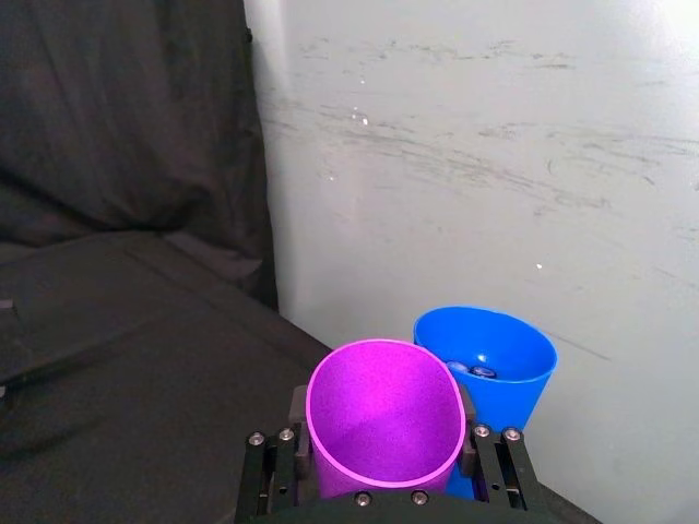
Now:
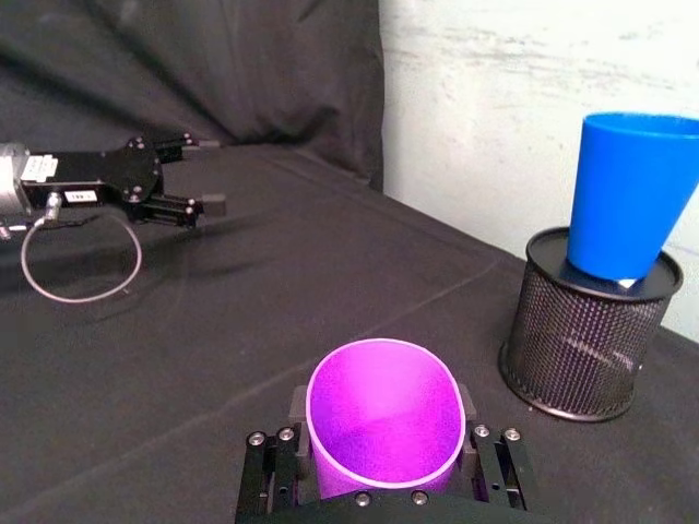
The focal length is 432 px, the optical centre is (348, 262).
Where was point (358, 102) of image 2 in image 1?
[234, 182]
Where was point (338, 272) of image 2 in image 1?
[181, 433]
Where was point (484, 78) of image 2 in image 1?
[362, 157]
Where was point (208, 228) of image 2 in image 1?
[30, 373]
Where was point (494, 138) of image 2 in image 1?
[377, 216]
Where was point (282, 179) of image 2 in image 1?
[142, 283]
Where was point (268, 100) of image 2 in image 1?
[129, 186]
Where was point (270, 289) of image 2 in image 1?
[88, 476]
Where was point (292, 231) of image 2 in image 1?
[137, 369]
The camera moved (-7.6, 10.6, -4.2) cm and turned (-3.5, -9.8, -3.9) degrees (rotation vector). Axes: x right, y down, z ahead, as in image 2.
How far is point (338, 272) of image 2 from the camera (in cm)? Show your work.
Match in image 1: (181, 433)
Lens distortion: small
With the camera's turn undone = (181, 433) rotated by (3.5, 9.8, 3.9) degrees = (254, 387)
Disparity in y = 387 - 272 = 115 px
Pixels from centre = 387 - 262 = 125 px
Depth = (focal length * move down - pixels from centre * move ahead) / disparity = (432 * 10.6 - 125 * (-4.2)) / 115 = (4579.2 - (-525)) / 115 = 5104.2 / 115 = 44.4 cm
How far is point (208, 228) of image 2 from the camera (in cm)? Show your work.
Match in image 1: (30, 373)
Lens distortion: small
With the camera's turn undone = (30, 373) rotated by (3.5, 9.8, 3.9) degrees = (130, 319)
Disparity in y = 319 - 228 = 91 px
Pixels from centre = 319 - 262 = 57 px
Depth = (focal length * move down - pixels from centre * move ahead) / disparity = (432 * 10.6 - 57 * (-4.2)) / 91 = (4579.2 - (-239.4)) / 91 = 4818.6 / 91 = 53.0 cm
